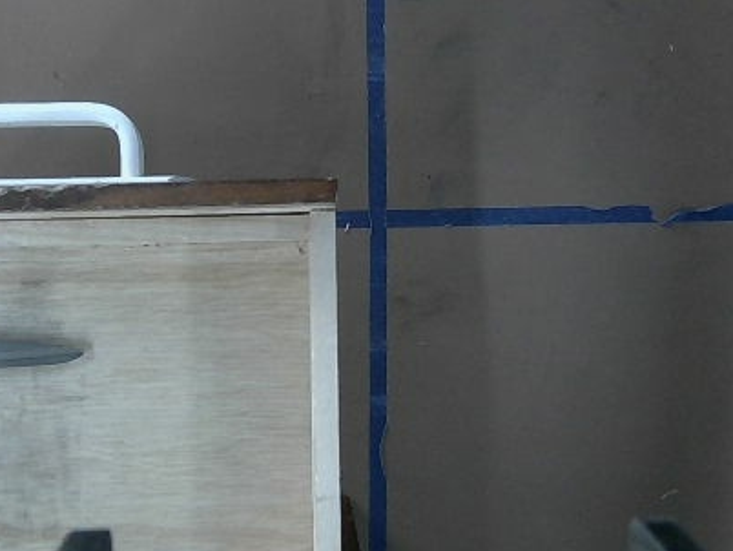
How much distance separates the camera from pixel (637,517)?
[a] 46.1 inches
[b] 30.3 inches
[c] 19.9 inches
[d] 13.1 inches
Answer: c
Tell me the distance from the viewpoint to pixel (573,81).
[a] 38.2 inches
[b] 18.4 inches
Answer: b
In this picture, how far from the camera is pixel (529,83)?
[a] 9.9 inches
[b] 5.4 inches
[c] 18.3 inches
[d] 33.6 inches
Answer: c
Distance of pixel (480,296) from the lens?
[a] 10.0 inches
[b] 67.8 inches
[c] 35.8 inches
[d] 18.9 inches
Answer: d
From where this photo was taken, how far away is pixel (536,433)?
[a] 9.6 inches
[b] 19.4 inches
Answer: b
Work out how far pixel (279,44) is from the camera's viewpoint.
[a] 33.7 inches
[b] 9.3 inches
[c] 17.7 inches
[d] 4.9 inches
Answer: c
At what distance from the camera does pixel (434,331) appear?
[a] 40.4 inches
[b] 18.9 inches
Answer: b
